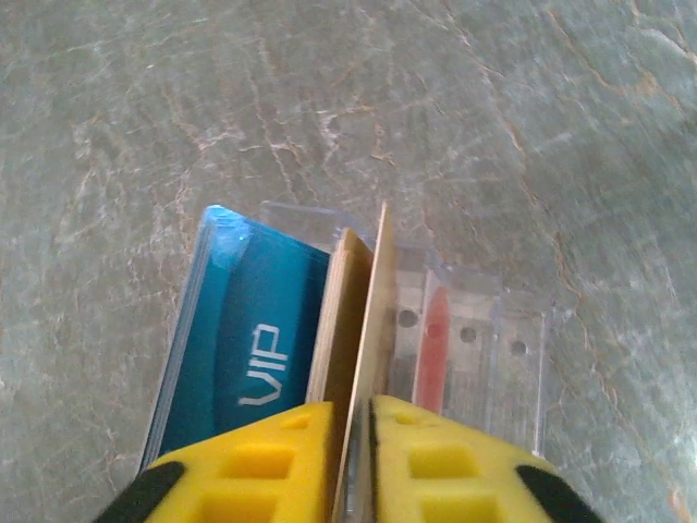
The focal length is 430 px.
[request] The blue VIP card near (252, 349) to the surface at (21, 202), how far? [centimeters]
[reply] About 23.7 centimeters.
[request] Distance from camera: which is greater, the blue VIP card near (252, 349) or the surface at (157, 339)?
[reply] The surface at (157, 339).
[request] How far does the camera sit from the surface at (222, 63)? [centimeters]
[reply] About 26.3 centimeters.
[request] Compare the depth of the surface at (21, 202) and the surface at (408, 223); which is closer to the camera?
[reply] The surface at (408, 223).
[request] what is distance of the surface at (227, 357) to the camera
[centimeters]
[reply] About 10.4 centimeters.
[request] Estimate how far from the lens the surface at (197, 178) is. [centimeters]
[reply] About 24.3 centimeters.
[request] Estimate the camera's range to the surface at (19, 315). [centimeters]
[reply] About 23.7 centimeters.
